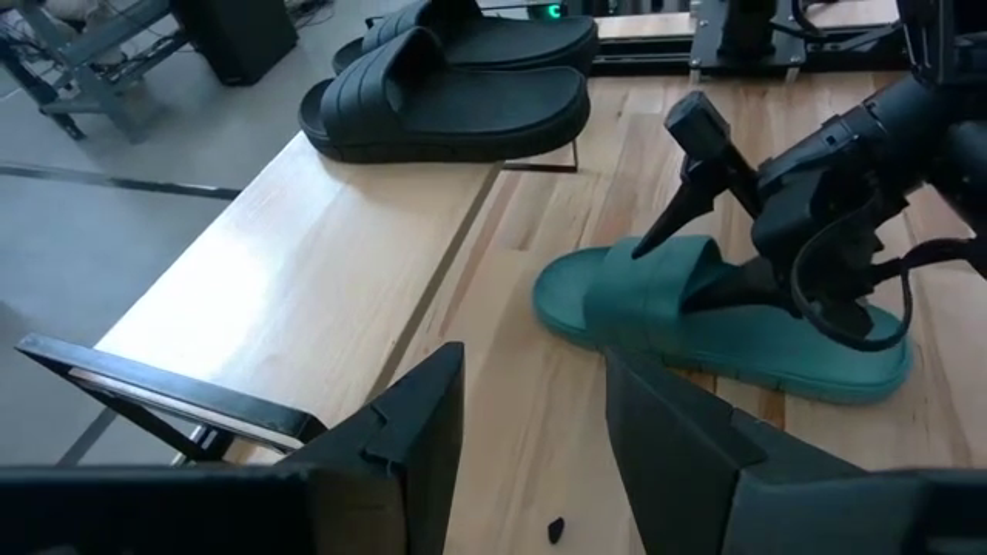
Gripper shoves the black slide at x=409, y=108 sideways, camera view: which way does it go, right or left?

Left

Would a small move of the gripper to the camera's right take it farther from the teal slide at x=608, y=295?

No

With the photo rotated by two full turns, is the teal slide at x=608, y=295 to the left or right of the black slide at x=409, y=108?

Right

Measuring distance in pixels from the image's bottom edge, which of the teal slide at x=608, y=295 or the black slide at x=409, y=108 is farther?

The black slide

